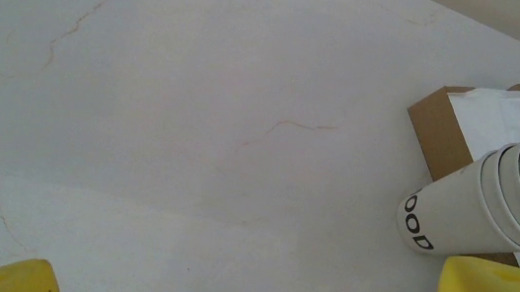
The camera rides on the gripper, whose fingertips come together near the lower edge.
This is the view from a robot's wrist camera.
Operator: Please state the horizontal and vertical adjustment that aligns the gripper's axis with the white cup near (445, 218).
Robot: Right by 17.9 cm, down by 14.4 cm.
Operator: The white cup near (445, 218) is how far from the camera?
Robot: Approx. 34.2 cm.
